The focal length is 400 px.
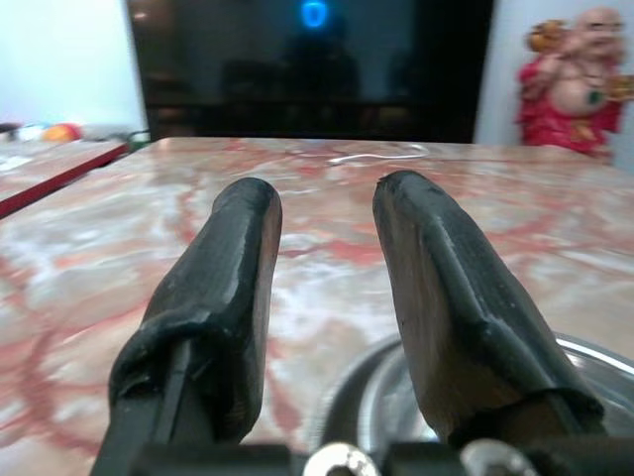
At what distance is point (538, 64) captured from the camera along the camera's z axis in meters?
1.137

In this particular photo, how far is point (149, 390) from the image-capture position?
64 millimetres

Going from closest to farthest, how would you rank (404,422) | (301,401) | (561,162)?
(404,422)
(301,401)
(561,162)

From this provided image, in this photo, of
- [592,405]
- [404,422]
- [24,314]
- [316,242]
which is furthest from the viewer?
[316,242]

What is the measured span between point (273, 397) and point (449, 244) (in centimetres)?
20.1

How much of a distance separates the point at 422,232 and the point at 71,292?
1.166 feet

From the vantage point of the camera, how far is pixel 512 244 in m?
0.432

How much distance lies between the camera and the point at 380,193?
3.89 inches

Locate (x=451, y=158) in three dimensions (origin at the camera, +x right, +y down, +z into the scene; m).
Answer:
(0.279, -0.153, 0.815)

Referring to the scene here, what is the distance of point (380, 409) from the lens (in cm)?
17.1

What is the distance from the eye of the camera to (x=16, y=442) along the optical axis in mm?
211

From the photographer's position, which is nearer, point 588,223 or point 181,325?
point 181,325

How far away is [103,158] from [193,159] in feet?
0.766

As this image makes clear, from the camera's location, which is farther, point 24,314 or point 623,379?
point 24,314

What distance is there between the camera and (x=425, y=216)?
74 millimetres

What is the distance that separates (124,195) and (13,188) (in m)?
0.230

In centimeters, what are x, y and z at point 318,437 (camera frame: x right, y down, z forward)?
(0.2, 10.9, 21.1)

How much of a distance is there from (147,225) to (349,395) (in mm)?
364

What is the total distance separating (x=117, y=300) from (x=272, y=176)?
0.379 metres

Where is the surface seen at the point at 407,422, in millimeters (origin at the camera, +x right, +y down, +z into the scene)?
(41, 85, 176)

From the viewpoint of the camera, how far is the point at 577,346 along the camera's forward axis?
0.210 metres

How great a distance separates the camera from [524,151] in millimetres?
881
